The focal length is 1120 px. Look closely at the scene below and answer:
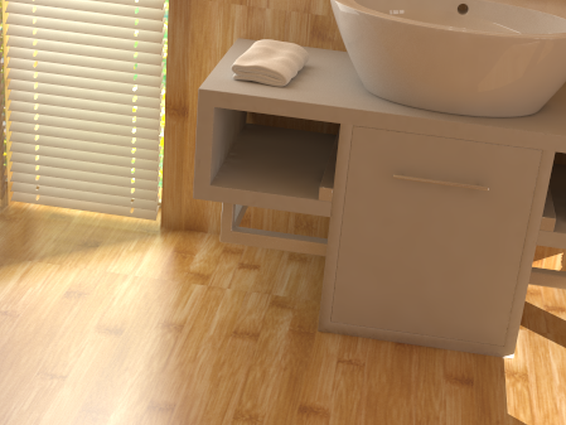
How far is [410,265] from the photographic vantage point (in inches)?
104

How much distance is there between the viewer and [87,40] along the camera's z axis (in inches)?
121

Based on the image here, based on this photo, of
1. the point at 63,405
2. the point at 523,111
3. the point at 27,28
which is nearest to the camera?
the point at 63,405

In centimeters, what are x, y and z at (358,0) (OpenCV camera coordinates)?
(18, -49, 266)

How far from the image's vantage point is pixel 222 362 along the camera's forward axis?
256 cm

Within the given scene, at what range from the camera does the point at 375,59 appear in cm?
253

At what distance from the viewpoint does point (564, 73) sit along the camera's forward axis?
2515mm

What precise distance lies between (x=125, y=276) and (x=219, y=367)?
1.66 ft

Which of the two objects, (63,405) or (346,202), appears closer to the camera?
(63,405)

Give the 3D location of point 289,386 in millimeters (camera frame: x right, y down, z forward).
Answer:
(14, 390, 2484)

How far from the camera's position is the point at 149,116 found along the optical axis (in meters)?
3.12

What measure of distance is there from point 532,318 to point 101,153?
50.1 inches

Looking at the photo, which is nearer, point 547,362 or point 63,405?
point 63,405

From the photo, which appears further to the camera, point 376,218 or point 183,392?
point 376,218

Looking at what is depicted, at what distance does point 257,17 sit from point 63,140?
0.67m

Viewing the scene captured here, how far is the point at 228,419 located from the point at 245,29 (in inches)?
44.3

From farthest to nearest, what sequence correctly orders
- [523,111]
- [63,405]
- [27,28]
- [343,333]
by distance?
[27,28], [343,333], [523,111], [63,405]

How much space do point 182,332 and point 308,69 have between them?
0.71 m

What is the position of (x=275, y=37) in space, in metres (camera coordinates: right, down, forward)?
(-0.02, -0.46, 2.99)

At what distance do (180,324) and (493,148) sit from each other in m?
0.86

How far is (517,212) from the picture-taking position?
255cm

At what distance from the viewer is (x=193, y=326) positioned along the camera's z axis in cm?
271

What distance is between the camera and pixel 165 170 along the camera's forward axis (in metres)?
3.18
